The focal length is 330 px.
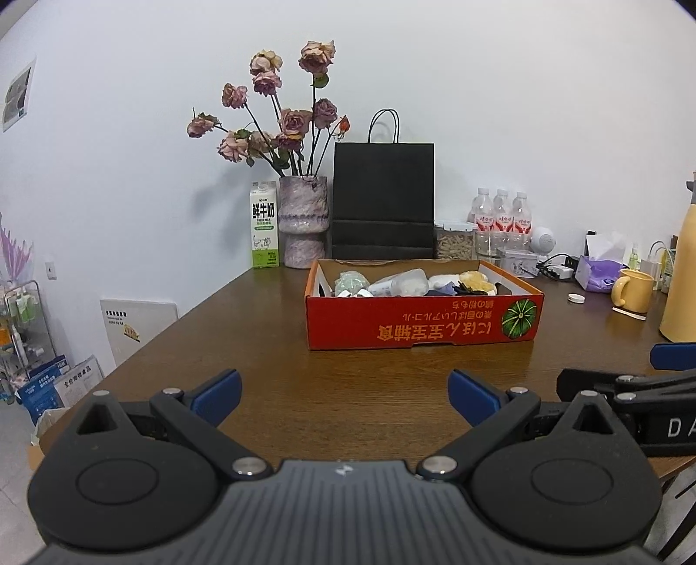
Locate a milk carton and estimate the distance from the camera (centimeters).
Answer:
(264, 226), 84.5 centimeters

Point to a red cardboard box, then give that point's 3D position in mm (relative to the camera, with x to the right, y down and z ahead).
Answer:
(423, 324), at (99, 43, 402)

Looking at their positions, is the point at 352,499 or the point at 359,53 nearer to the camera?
the point at 352,499

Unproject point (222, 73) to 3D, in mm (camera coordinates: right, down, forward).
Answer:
(-394, -696, 813)

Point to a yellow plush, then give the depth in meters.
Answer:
(477, 282), 0.520 meters

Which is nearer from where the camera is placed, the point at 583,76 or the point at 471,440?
the point at 471,440

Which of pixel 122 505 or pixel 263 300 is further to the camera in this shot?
pixel 263 300

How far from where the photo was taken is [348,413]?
29.4 cm

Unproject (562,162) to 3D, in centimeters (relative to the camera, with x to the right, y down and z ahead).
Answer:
(68.0, -40.5, 79.3)

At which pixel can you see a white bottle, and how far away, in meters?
[399,282], 0.489 meters

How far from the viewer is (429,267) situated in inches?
24.18

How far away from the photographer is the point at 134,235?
99.6 cm

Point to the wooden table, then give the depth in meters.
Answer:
(270, 348), 0.421 meters

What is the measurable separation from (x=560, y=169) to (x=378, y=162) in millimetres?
596

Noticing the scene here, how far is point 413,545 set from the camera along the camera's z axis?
0.038 meters

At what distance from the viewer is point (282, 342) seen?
1.441 feet

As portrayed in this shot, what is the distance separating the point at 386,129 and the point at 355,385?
2.470 ft

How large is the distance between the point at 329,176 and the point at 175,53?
2.464ft

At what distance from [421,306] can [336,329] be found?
0.355ft

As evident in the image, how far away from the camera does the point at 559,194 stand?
0.824 metres

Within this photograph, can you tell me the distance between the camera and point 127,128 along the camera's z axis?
0.882 metres

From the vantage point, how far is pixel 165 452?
57 millimetres

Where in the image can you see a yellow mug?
[632,288]
